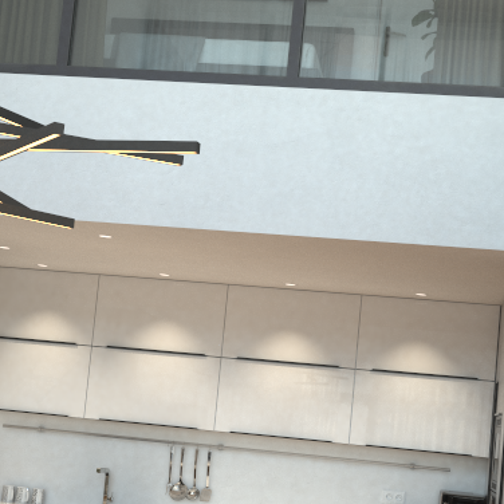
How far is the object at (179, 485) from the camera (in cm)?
784.9
